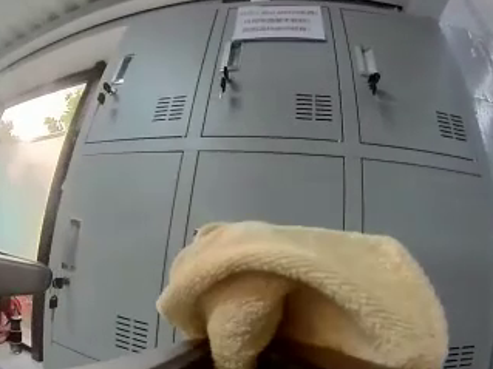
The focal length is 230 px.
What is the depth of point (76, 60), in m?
1.46
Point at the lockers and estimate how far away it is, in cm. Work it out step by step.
Position in the image: (260, 203)
Edge pixels: (194, 189), (342, 191)
Size in the image = √((342 - 194)² + (191 - 189)²) = 148 px
Actual size ≈ 25.1 cm
Depth = focal length × actual size / size in the image = 230 × 25.1 / 148 = 39.0 cm
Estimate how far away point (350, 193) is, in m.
0.36
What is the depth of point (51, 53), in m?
1.33
